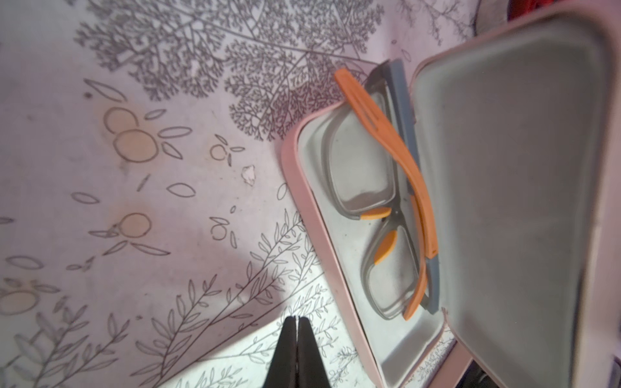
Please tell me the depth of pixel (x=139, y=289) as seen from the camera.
0.076m
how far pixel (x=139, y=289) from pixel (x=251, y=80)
0.082m
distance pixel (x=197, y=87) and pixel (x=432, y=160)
0.104m
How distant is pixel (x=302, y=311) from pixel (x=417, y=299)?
0.072m
